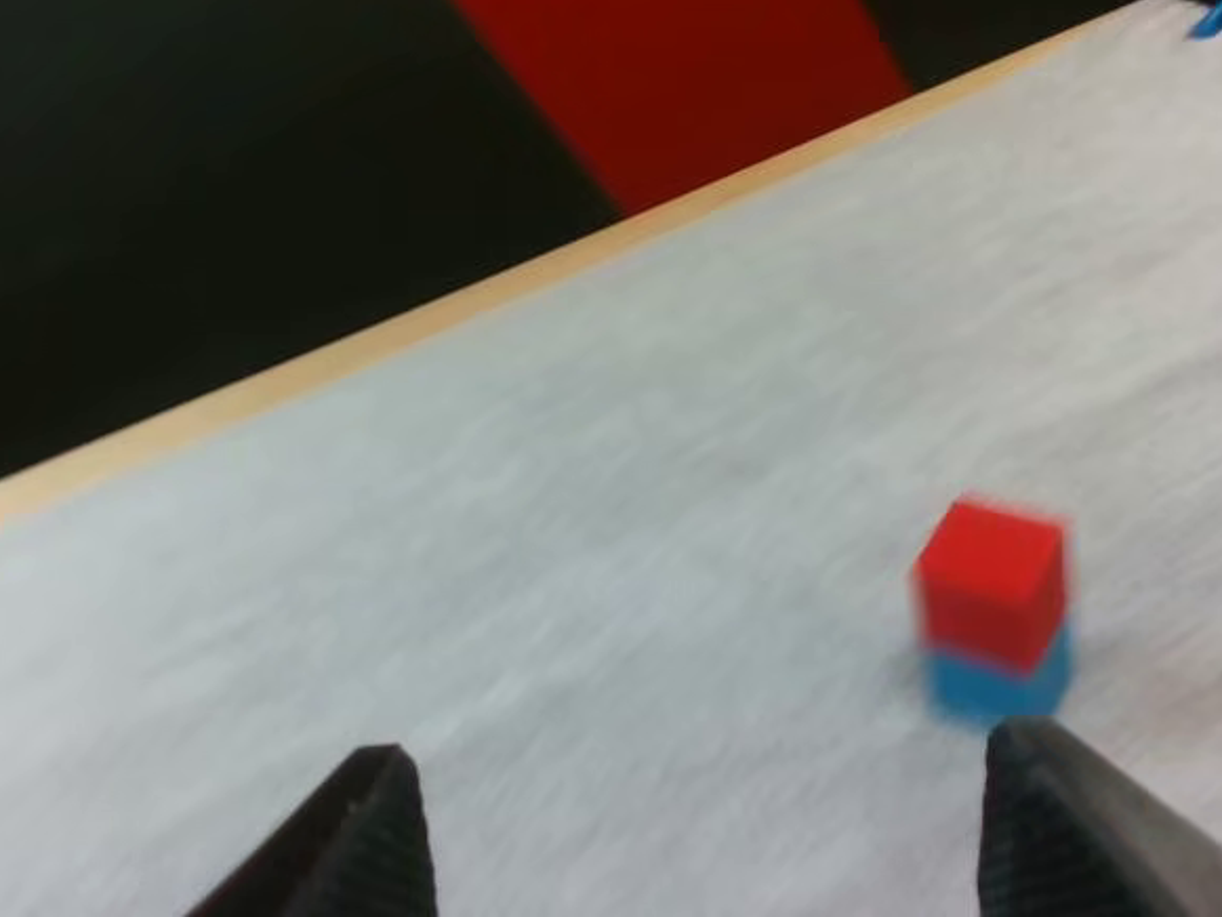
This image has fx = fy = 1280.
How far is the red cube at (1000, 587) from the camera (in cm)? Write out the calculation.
Real size ≈ 5.1 cm
Opposite edges: (916, 565), (1064, 604)
Size in the image = √((1064 - 916)² + (604 - 565)²) = 153 px
Distance from the camera = focal length × real size / size in the image = 1280 × 5.1 / 153 = 42.7 cm
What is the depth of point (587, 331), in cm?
72.3
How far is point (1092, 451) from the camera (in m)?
0.559
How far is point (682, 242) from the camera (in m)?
0.778
